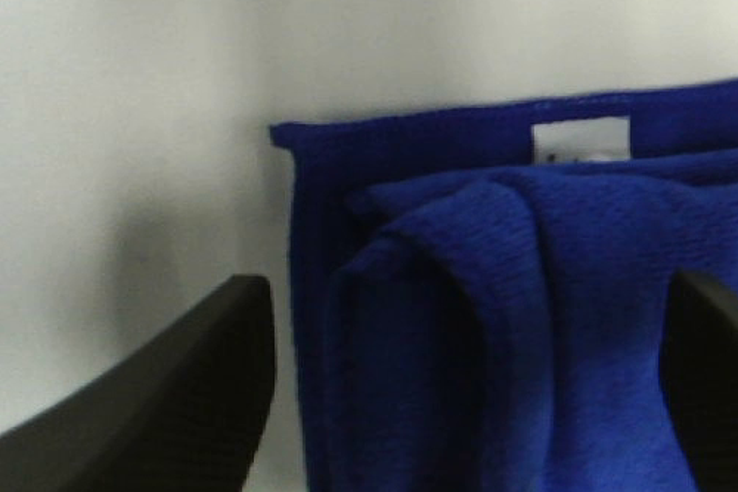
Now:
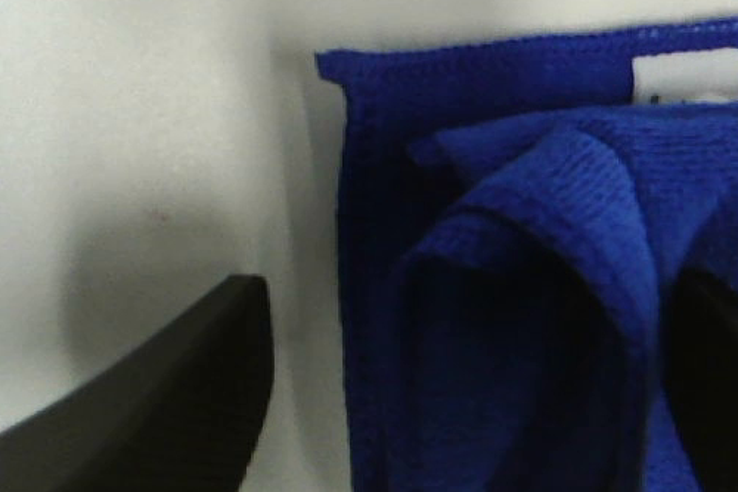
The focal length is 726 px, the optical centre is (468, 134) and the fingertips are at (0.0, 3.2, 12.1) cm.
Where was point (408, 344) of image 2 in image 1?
[345, 361]
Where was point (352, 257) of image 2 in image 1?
[301, 293]
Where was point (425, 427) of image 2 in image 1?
[359, 430]
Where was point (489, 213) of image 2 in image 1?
[406, 245]
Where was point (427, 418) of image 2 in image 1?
[363, 417]
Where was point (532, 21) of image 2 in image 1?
[451, 96]
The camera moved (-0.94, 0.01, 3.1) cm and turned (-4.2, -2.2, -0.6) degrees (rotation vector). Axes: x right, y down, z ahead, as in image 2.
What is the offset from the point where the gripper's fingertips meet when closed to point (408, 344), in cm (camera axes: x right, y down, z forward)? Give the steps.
In image 1: (345, 361)
Lens distortion: small
With the camera's turn undone = (345, 361) rotated by (4.2, 2.2, 0.6) degrees = (374, 302)
Parallax in y = 302 - 344 = -42 px
Pixels from centre = 302 - 134 = 168 px
Depth = (focal length * move down - pixels from centre * move ahead) / parallax = (726 * 0.01 - 168 * 3.1) / (-42) = (7.26 - 520.8) / (-42) = -513.54 / (-42) = 12.2 cm
Right of the camera = (x - centre x) * depth / focal length = (408 - 468) * 12.2 / 726 = -1.0 cm
Down from the camera = (y - centre y) * depth / focal length = (344 - 134) * 12.2 / 726 = 3.5 cm
Offset = (right, down, depth) - fingertips = (-1.0, 3.5, 12.2) - (0.0, 3.2, 12.1) = (-1.0, 0.3, 0.1) cm
If I closed now, would that point be between the fingertips? yes
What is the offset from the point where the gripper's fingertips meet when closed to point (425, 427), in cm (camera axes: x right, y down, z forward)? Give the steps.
In image 1: (359, 430)
Lens distortion: small
With the camera's turn undone = (359, 430) rotated by (4.2, 2.2, 0.6) degrees = (387, 367)
Parallax in y = 367 - 427 = -60 px
Pixels from centre = 367 - 134 = 233 px
Depth = (focal length * move down - pixels from centre * move ahead) / parallax = (726 * 0.01 - 233 * 3.1) / (-60) = (7.26 - 722.3) / (-60) = -715.04 / (-60) = 11.9 cm
Right of the camera = (x - centre x) * depth / focal length = (425 - 468) * 11.9 / 726 = -0.7 cm
Down from the camera = (y - centre y) * depth / focal length = (427 - 134) * 11.9 / 726 = 4.8 cm
Offset = (right, down, depth) - fingertips = (-0.7, 4.8, 11.9) - (0.0, 3.2, 12.1) = (-0.7, 1.6, -0.2) cm
If I closed now, would that point be between the fingertips? maybe
